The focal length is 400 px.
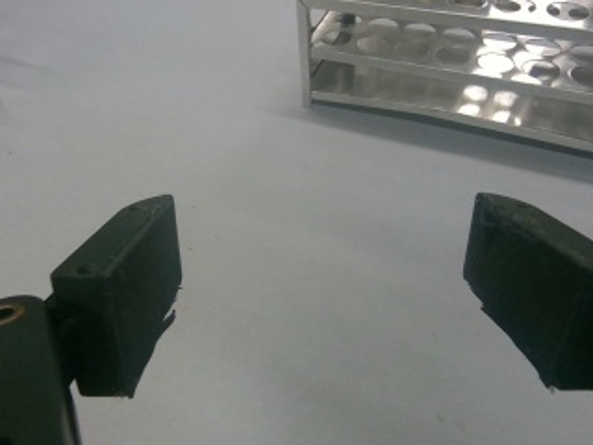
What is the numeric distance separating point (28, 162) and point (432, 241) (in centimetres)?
25.0

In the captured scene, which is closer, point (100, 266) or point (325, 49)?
point (100, 266)

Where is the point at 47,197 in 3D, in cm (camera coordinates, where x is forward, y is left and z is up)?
(23.4, 14.6, 1.5)

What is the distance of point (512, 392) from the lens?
15.7cm

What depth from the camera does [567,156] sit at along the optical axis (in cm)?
23.4

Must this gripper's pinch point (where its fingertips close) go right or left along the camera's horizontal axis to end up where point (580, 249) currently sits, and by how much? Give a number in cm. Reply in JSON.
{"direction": "right", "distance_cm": 4.4}

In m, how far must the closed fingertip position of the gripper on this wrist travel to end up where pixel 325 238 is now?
0.095

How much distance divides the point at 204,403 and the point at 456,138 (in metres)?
0.204

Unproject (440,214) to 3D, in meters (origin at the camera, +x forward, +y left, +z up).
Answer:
(0.213, -0.076, 0.004)

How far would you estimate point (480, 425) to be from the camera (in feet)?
0.493

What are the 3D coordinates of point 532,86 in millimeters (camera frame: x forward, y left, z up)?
(207, -122, 70)

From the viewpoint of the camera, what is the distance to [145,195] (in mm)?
232

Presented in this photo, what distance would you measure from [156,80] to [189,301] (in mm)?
195

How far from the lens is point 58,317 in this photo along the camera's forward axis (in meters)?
0.069

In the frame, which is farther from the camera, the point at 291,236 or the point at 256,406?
the point at 291,236

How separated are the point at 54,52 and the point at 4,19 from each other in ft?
0.335

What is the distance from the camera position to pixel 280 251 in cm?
20.3

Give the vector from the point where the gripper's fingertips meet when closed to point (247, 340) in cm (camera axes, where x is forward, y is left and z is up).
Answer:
(6.2, 2.9, -4.3)

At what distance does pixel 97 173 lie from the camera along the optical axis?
245mm

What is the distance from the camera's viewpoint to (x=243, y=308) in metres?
0.184

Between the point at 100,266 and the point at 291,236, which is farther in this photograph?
the point at 291,236

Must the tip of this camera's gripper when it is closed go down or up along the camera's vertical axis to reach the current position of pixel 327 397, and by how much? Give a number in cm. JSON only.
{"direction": "down", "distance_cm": 6.1}

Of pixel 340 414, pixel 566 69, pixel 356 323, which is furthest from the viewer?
pixel 566 69

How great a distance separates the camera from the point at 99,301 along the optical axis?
6.8cm

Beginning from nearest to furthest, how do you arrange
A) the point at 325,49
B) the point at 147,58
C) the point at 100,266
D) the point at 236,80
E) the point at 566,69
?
the point at 100,266, the point at 566,69, the point at 325,49, the point at 236,80, the point at 147,58

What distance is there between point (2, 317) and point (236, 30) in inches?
13.27

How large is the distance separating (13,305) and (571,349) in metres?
0.100
